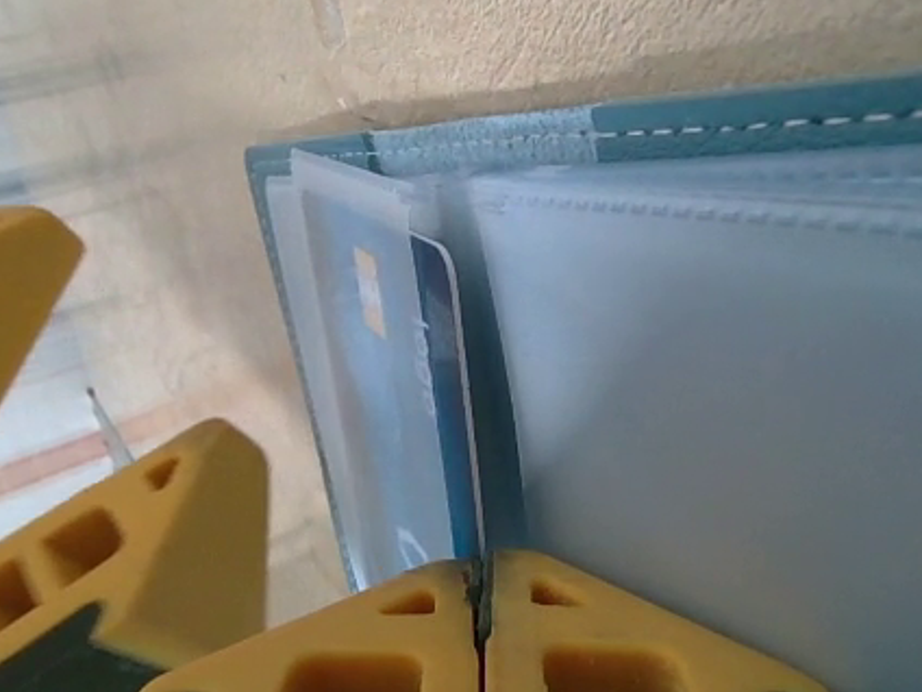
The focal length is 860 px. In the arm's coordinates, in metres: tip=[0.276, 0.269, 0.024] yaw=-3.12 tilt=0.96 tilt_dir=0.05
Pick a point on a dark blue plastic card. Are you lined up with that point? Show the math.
Dark blue plastic card: pixel (440, 401)
Spot straight below the gripper: (591, 538)
Error right in the picture ≈ -0.013 m
Error up in the picture ≈ 0.017 m
Picture right, in the arm's axes = (cos(yaw), sin(yaw)) = (cos(-3.12), sin(-3.12)) = (-1.000, -0.022)
Picture up, in the arm's axes = (-sin(yaw), cos(yaw)) = (0.022, -1.000)
Move = error right × picture right + error up × picture up = -0.013 × (-1.000, -0.022) + 0.017 × (0.022, -1.000) = (0.013, -0.017) m
Goal = tip + move = (0.276, 0.269) + (0.013, -0.017) = (0.289, 0.252) m
Distance to move = √(0.013² + (-0.017)²) = 0.021 m
Lined up (within 0.02 m)? 0.021 ≥ 0.02, so no
